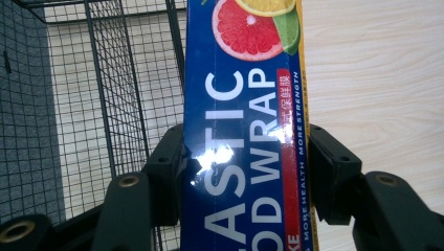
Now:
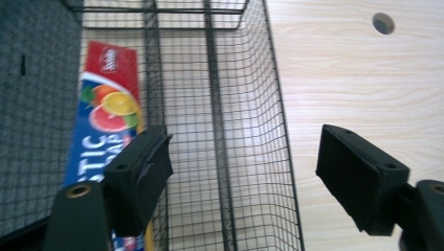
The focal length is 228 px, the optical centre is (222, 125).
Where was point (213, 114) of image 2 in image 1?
hidden
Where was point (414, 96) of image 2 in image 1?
[407, 59]
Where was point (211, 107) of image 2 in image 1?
hidden
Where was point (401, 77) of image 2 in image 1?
[393, 39]
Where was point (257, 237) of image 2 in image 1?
hidden
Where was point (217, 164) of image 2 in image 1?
hidden
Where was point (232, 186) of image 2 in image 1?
hidden
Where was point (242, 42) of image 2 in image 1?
hidden
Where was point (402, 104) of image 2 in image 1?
[394, 68]
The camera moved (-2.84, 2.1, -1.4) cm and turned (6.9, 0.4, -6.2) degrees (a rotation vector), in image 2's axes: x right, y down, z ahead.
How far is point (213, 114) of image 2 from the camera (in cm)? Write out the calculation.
In image 1: hidden, so can't triangulate
Depth by eye ~ 35.7 cm
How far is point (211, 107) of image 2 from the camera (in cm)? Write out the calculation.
In image 1: hidden, so can't triangulate
Depth by eye ~ 35.9 cm
